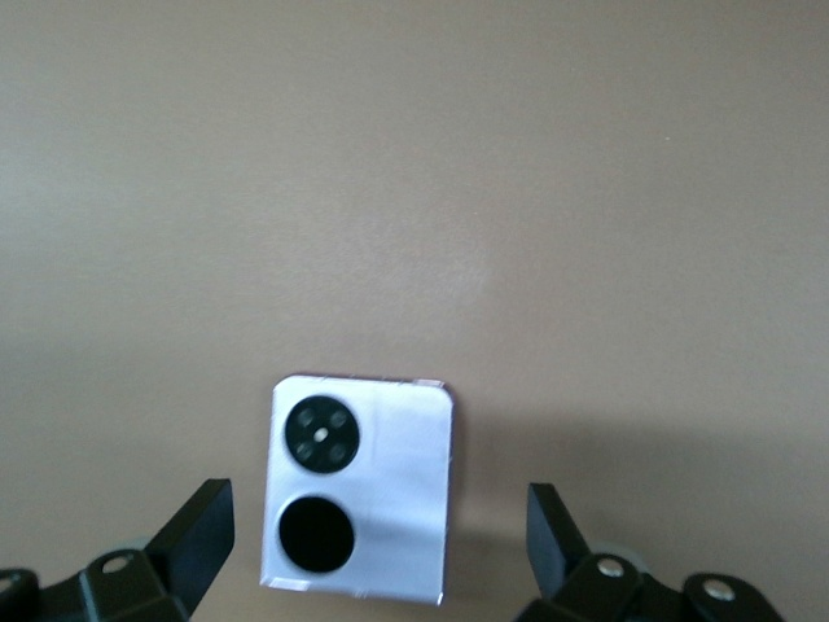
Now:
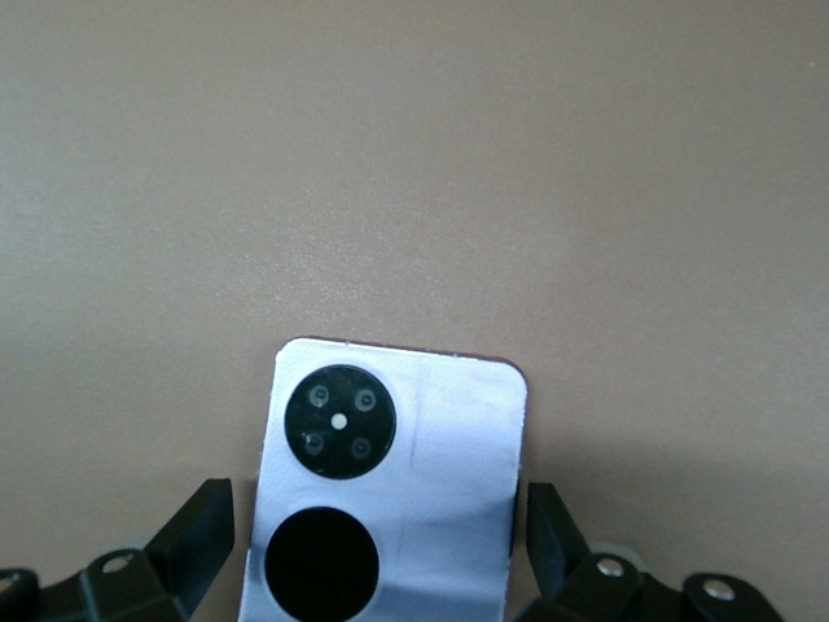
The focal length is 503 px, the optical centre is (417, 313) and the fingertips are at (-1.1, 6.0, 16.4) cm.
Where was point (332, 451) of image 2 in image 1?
[318, 455]
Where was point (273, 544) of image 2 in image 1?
[282, 521]
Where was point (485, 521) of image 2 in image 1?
[429, 499]
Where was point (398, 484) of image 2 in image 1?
[365, 476]
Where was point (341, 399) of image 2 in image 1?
[322, 419]
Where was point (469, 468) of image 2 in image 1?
[413, 463]
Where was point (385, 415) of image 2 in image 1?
[352, 428]
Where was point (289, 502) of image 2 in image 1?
[290, 492]
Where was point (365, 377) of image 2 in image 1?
[337, 402]
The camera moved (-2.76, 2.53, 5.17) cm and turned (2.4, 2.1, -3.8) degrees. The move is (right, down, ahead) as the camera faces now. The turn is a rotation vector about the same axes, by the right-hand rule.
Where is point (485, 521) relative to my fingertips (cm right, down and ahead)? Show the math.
In image 1: (429, 499)
Lens distortion: small
Without the rotation = (429, 499) rotated by (-2.4, -2.1, 3.8) degrees = (397, 523)
Parallax in x = 397 - 485 = -88 px
Pixels from centre = 397 - 417 = -20 px
Depth = (focal length * move right - pixels from centre * move ahead) / parallax = (503 * (-2.76) - (-20) * 5.17) / (-88) = (-1388.28 - (-103.4)) / (-88) = -1284.88 / (-88) = 14.6 cm
Right of the camera = (x - centre x) * depth / focal length = (485 - 417) * 14.6 / 503 = 2.0 cm
Down from the camera = (y - centre y) * depth / focal length = (521 - 313) * 14.6 / 503 = 6.0 cm
From the fingertips = (right, down, depth) - fingertips = (2.0, 6.0, 14.6) - (-1.1, 6.0, 16.4) = (3.1, 0.0, -1.8) cm
Would the fingertips close on that exact spot? maybe
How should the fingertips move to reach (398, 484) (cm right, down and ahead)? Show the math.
In image 1: (365, 476)
Lens distortion: small
Without the rotation = (365, 476) rotated by (-2.4, -2.1, 3.8) degrees = (334, 496)
Parallax in x = 334 - 398 = -64 px
Pixels from centre = 334 - 417 = -83 px
Depth = (focal length * move right - pixels from centre * move ahead) / parallax = (503 * (-2.76) - (-83) * 5.17) / (-64) = (-1388.28 - (-429.11)) / (-64) = -959.17 / (-64) = 15.0 cm
Right of the camera = (x - centre x) * depth / focal length = (398 - 417) * 15.0 / 503 = -0.6 cm
Down from the camera = (y - centre y) * depth / focal length = (484 - 313) * 15.0 / 503 = 5.1 cm
From the fingertips = (right, down, depth) - fingertips = (-0.6, 5.1, 15.0) - (-1.1, 6.0, 16.4) = (0.5, -0.9, -1.4) cm
Would the fingertips close on that exact spot? yes
